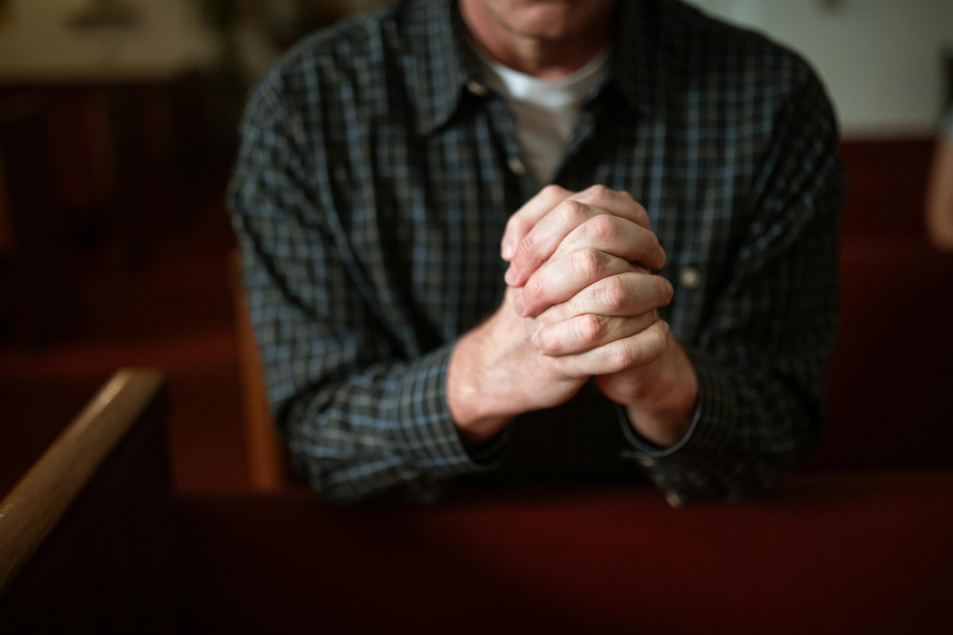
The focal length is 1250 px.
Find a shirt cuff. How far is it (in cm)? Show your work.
Pixel: (437, 423)
Opposite edges: (413, 366), (461, 474)
Size in pixels = sqrt((461 - 413)^2 + (474 - 366)^2) = 118 px
Physical size: about 8.5 cm
Depth = focal length * physical size / size in pixels = 1250 * 8.5 / 118 = 90.0 cm
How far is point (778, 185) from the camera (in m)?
1.00
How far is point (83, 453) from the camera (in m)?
0.82
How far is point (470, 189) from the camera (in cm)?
101.0
